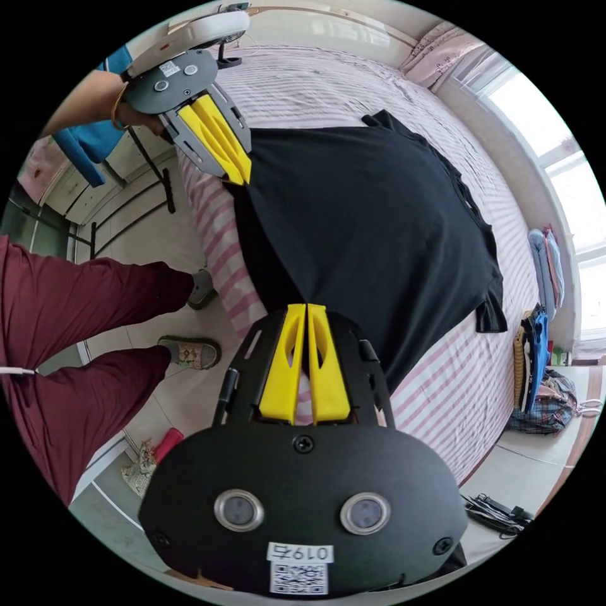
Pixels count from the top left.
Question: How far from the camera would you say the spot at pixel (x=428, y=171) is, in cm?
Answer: About 31.7 centimetres.

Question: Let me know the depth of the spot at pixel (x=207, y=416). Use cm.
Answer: About 74.7 centimetres.

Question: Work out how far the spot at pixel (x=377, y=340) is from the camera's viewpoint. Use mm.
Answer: About 238 millimetres.

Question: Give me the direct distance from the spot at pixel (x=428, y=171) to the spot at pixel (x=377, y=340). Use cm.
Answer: About 47.4 centimetres.

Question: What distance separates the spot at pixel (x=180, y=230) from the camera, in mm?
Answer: About 768 millimetres.

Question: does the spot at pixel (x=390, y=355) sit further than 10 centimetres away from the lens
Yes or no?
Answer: Yes.

